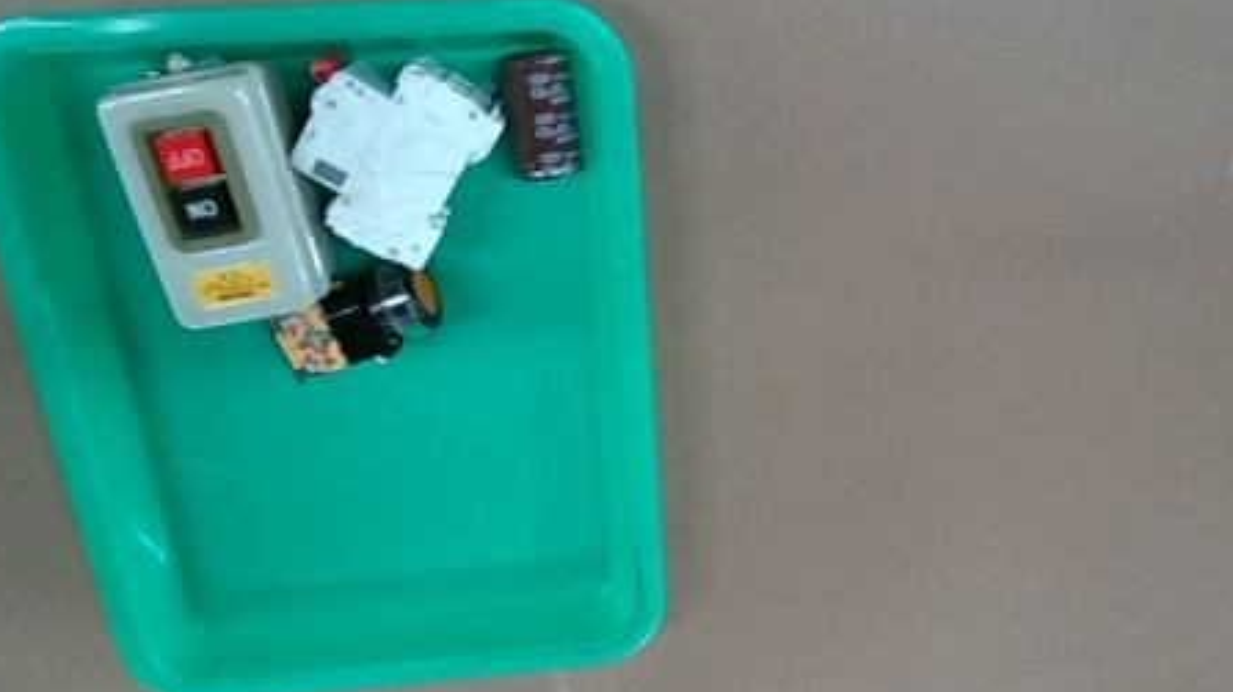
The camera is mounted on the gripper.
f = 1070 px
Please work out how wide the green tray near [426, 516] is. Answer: Best guess: 26.3 cm.
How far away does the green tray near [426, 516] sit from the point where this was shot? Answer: Close to 53.9 cm.
